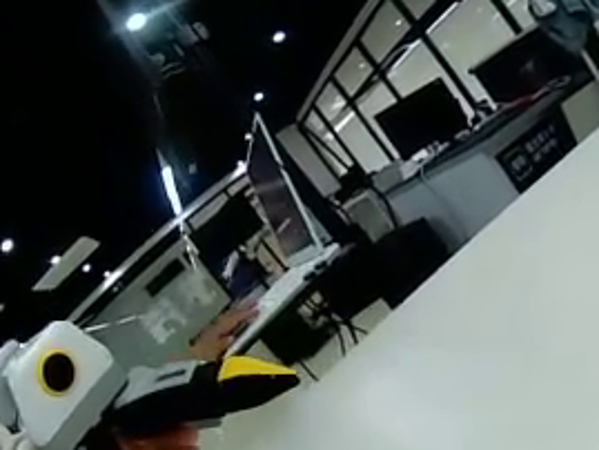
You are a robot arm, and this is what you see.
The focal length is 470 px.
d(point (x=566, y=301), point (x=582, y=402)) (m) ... 0.13
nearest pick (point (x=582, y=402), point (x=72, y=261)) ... point (x=582, y=402)
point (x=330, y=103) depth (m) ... 5.24
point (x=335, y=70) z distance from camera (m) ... 4.98
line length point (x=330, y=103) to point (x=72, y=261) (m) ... 3.26
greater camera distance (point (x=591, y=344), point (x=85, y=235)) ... point (x=85, y=235)
